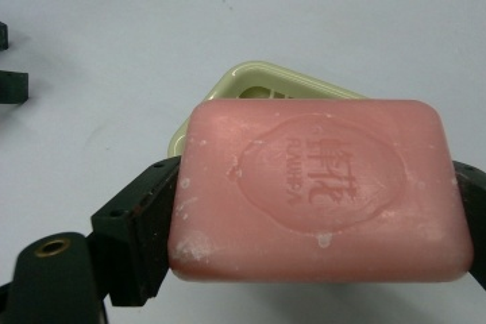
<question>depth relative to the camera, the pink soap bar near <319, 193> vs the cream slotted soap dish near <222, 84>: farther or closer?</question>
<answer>closer</answer>
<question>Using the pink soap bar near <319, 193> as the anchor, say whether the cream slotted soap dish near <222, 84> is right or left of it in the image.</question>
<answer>left</answer>
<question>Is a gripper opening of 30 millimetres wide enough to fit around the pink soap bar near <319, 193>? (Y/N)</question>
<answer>N</answer>
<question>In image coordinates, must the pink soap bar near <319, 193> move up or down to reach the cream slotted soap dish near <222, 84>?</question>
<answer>up</answer>
